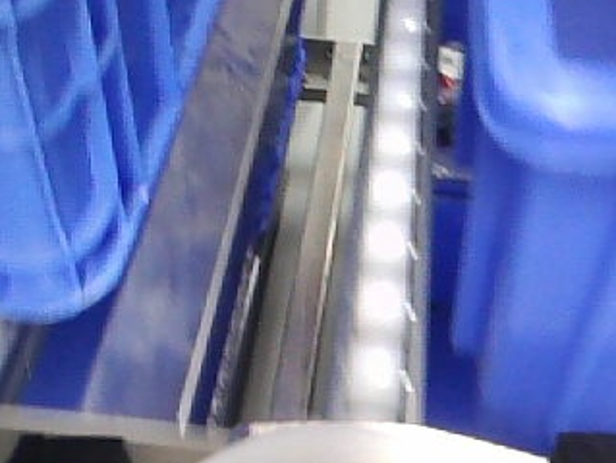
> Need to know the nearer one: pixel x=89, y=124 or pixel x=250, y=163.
Pixel x=89, y=124
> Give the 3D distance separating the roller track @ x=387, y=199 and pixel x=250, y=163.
2.6 inches
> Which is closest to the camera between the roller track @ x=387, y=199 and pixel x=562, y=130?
Pixel x=562, y=130
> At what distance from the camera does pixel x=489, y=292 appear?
12.9 inches
